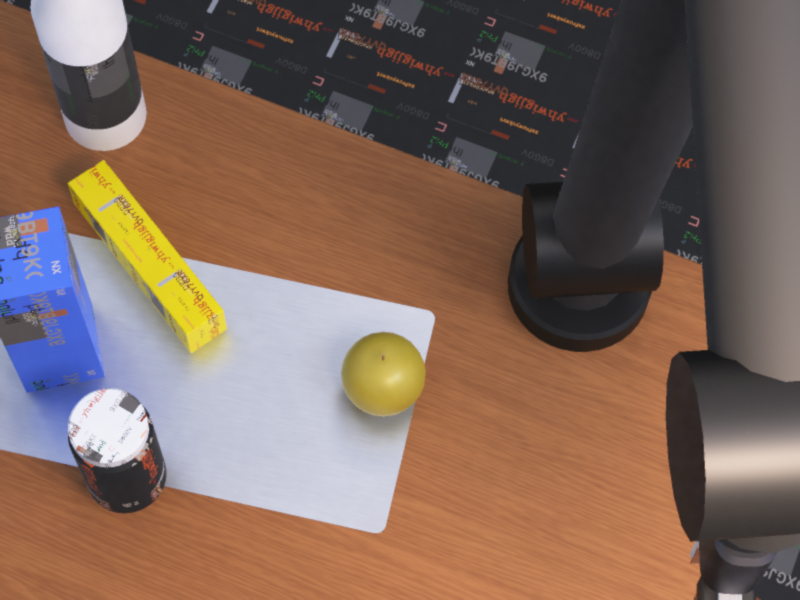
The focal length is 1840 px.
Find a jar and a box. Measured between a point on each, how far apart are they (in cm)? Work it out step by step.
Jar: pixel (117, 450), depth ≈ 143.6 cm
Box: pixel (45, 303), depth ≈ 144.1 cm
Gap in the image plane ≈ 12.8 cm
Depth gap = 144.1 - 143.6 = 0.5 cm
Distance = √(gap in the image plane² + depth gap²) = √(12.8² + 0.5²) = 12.8 cm
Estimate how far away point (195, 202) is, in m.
1.672
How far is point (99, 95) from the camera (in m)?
1.602
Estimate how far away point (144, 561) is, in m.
1.537
